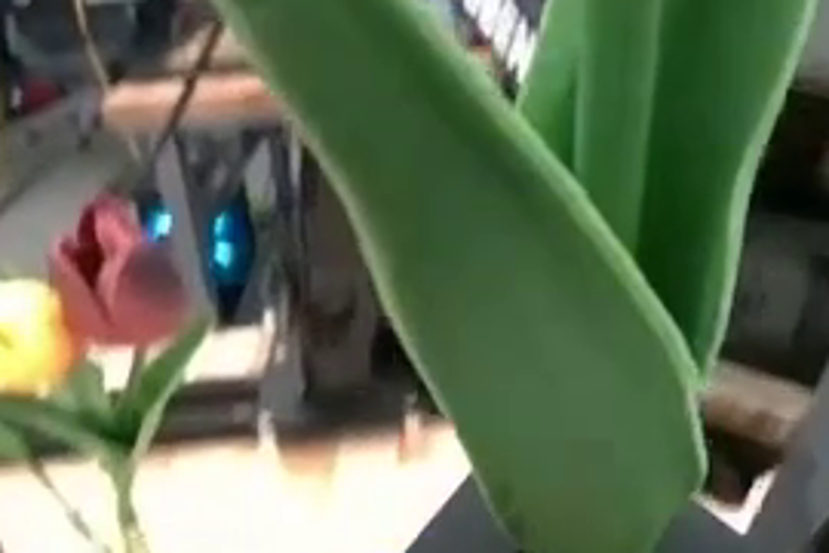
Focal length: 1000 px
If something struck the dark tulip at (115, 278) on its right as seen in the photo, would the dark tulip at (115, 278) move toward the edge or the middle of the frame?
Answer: The edge.
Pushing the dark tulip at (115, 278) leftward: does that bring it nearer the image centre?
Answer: No.
